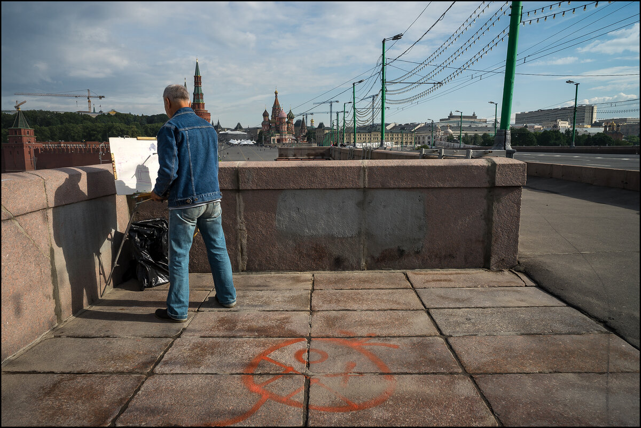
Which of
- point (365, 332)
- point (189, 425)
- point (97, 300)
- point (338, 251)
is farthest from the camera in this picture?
point (338, 251)

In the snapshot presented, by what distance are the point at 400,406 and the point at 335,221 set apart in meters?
2.51

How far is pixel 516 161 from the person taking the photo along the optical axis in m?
4.52

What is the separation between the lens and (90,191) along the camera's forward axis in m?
3.81

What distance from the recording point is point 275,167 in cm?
440

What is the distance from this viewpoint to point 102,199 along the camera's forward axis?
407 centimetres

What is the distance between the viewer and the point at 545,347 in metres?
2.92

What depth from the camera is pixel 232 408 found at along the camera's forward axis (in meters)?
2.28

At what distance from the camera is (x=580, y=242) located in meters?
5.52

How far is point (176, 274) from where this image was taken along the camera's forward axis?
3.41m

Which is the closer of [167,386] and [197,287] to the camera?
[167,386]

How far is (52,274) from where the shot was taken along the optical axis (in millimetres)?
3264

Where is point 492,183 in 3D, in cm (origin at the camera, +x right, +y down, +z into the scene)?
(189, -34, 449)

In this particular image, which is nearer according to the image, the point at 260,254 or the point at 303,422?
the point at 303,422

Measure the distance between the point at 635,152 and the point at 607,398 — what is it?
35.0 metres

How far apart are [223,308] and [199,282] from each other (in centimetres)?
81

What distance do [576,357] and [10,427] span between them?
341 centimetres

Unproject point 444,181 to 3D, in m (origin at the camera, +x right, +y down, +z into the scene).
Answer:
(1.36, -0.36, 4.48)

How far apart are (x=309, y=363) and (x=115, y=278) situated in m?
2.61

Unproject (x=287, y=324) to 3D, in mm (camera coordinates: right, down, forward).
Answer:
(-272, 895, 3330)

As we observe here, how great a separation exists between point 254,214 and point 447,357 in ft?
8.29

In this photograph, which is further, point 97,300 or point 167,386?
point 97,300

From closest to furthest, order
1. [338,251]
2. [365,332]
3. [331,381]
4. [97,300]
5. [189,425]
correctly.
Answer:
[189,425], [331,381], [365,332], [97,300], [338,251]
